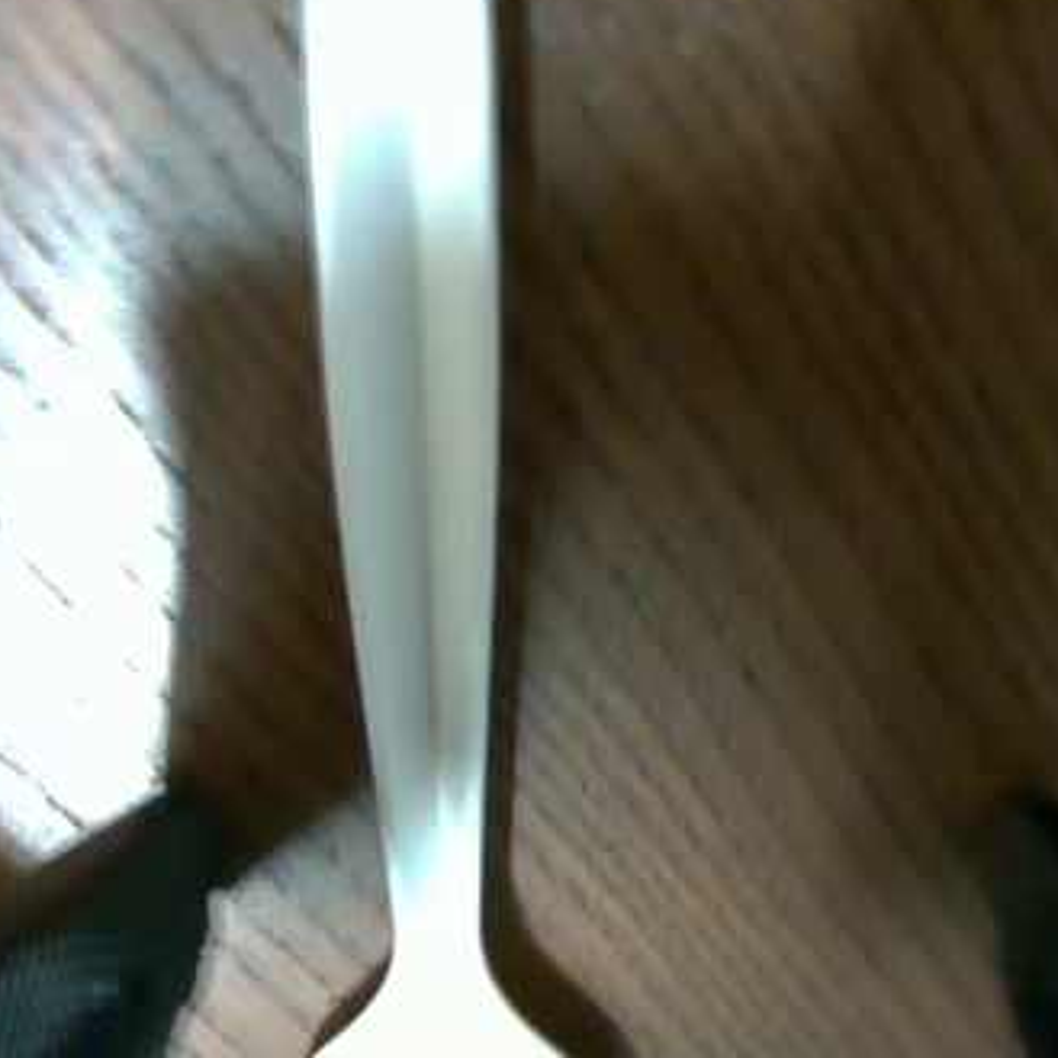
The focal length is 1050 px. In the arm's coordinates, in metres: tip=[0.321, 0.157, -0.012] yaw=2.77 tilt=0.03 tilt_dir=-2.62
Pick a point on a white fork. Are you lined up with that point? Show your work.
White fork: at (400, 88)
Where the gripper would land: (578, 844)
Offset right in the picture ≈ -0.011 m
Offset up in the picture ≈ 0.065 m
Picture right, in the arm's axes = (cos(yaw), sin(yaw)) = (cos(2.77), sin(2.77)) = (-0.932, 0.363)
Picture up, in the arm's axes = (-sin(yaw), cos(yaw)) = (-0.363, -0.932)
Move = offset right × picture right + offset up × picture up = -0.011 × (-0.932, 0.363) + 0.065 × (-0.363, -0.932) = (-0.013, -0.065) m
New position = tip + move = (0.321, 0.157) + (-0.013, -0.065) = (0.308, 0.092) m
Length of the move = √((-0.013)² + (-0.065)²) = 0.066 m
Lined up (within 0.02 m)? 0.066 ≥ 0.02, so no
